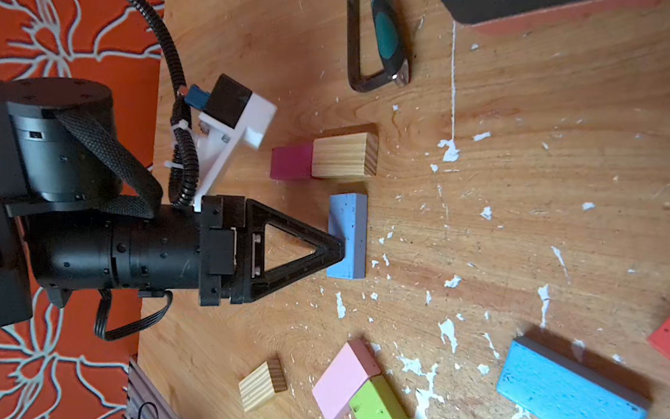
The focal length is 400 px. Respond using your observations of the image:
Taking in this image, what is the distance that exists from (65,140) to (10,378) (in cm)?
59.3

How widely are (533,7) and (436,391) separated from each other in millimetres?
207

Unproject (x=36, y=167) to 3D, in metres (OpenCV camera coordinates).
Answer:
(-0.165, -0.021, 0.211)

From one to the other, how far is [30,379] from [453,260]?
0.707 metres

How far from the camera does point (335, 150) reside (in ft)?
1.047

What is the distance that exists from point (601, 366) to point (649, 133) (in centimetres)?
10.3

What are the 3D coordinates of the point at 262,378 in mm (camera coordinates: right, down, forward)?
(-70, 151, 365)

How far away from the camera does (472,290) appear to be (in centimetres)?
24.2

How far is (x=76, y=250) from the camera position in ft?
0.781

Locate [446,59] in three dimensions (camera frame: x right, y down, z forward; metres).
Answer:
(0.072, -0.091, 0.272)

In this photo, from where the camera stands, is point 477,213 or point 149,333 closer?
point 477,213

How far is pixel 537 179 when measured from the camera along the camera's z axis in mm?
223

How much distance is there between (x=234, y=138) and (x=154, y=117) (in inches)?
20.15

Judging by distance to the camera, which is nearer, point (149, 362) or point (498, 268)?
point (498, 268)

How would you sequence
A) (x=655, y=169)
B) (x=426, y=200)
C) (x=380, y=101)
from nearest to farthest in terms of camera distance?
(x=655, y=169)
(x=426, y=200)
(x=380, y=101)

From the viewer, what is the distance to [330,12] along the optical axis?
35.9cm

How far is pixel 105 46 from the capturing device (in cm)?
65.2

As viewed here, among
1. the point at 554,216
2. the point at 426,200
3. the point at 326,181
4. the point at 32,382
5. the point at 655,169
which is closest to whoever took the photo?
the point at 655,169

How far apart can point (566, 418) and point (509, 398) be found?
0.027 m

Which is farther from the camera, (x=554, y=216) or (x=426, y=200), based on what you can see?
(x=426, y=200)

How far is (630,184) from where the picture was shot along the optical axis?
0.635 ft

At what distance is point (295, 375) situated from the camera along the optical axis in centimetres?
35.5

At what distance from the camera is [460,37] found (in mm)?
265
